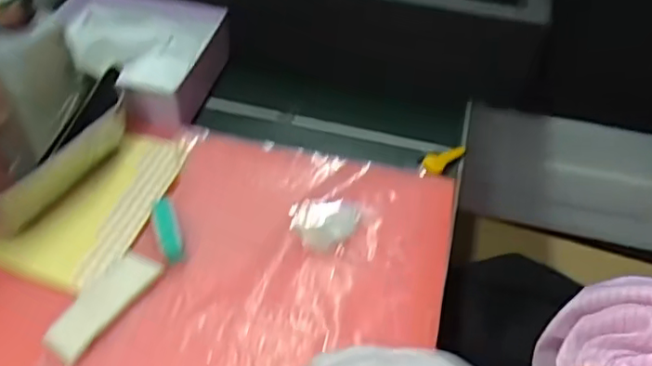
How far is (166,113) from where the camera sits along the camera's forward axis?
432 mm

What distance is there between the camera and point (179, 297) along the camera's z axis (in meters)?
0.350

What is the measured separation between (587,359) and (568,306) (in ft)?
0.146

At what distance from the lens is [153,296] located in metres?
0.347

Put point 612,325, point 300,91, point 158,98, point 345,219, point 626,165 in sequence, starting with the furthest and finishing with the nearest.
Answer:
point 626,165 > point 300,91 > point 158,98 > point 345,219 > point 612,325

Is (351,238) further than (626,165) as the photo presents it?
No

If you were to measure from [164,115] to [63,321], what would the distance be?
16.4 centimetres

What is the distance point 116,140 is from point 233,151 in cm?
7.9

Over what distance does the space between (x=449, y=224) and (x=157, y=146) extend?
0.691 ft

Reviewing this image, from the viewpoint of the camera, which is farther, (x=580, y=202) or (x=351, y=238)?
(x=580, y=202)

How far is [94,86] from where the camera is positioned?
406mm

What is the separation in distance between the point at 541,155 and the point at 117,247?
686mm

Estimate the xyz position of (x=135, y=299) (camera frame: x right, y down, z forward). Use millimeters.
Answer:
(-109, 67, 343)

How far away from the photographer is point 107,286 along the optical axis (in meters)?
0.347

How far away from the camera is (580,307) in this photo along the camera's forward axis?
332 millimetres

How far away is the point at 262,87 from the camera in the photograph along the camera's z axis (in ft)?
1.795

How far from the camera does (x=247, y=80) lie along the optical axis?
1.788ft

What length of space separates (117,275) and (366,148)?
21.0cm

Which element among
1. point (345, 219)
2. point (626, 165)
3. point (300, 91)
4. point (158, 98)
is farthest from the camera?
point (626, 165)

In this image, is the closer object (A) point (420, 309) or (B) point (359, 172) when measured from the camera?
(A) point (420, 309)

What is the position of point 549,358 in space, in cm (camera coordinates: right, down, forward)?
(13.1, 10.3, 35.2)

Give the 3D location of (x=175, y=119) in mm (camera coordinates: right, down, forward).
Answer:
(-109, -46, 434)

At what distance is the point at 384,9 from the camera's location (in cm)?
44.9
